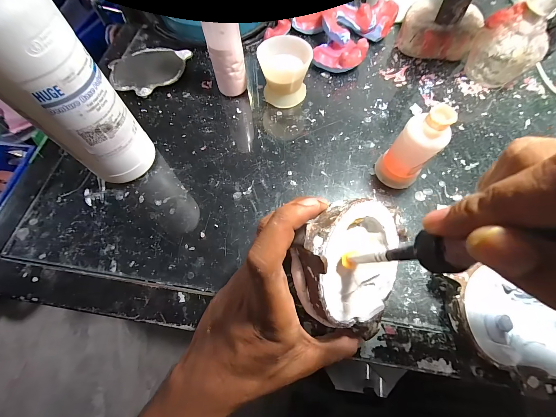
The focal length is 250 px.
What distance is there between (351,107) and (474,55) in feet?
0.55

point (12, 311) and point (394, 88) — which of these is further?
point (12, 311)

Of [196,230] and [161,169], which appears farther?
[161,169]

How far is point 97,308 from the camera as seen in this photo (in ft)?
0.73

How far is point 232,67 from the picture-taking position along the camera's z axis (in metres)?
0.29

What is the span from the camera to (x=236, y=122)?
306mm

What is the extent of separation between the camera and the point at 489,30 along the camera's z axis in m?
0.29

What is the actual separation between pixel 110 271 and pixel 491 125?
17.76 inches

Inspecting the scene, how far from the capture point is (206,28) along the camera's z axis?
25.1 centimetres

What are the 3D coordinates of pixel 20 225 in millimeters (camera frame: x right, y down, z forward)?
(-257, 17, 249)

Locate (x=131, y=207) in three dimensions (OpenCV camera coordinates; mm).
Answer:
(-153, -1, 260)

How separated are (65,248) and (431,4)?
529 mm

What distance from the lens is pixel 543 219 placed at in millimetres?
73

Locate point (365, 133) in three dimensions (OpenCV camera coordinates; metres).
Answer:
(0.105, -0.090, 0.299)

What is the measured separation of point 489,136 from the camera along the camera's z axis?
29.6cm

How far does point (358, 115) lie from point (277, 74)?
110 mm

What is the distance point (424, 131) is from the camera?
0.676 feet

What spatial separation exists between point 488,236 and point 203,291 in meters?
0.21

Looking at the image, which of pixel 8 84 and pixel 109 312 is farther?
pixel 109 312

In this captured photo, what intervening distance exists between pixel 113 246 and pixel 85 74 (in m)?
0.15

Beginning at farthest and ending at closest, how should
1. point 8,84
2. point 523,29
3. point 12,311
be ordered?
point 12,311
point 523,29
point 8,84

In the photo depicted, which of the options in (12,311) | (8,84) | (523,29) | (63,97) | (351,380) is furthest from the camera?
(12,311)

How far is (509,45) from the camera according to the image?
0.921 feet
